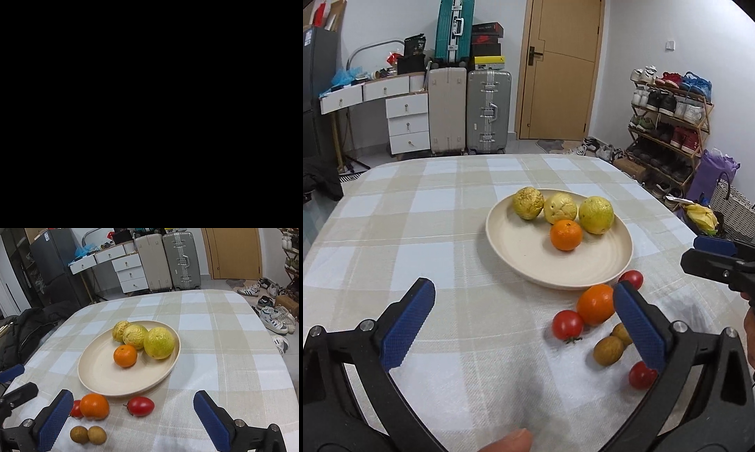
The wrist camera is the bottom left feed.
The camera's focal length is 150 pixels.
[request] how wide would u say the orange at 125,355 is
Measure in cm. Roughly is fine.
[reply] ~5 centimetres
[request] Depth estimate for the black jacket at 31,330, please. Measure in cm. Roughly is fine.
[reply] ~80 centimetres
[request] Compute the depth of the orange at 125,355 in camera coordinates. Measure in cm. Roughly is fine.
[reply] ~29 centimetres
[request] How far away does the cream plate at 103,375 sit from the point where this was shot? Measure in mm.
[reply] ~308 millimetres
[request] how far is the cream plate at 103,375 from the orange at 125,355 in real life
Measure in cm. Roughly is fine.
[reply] ~7 centimetres
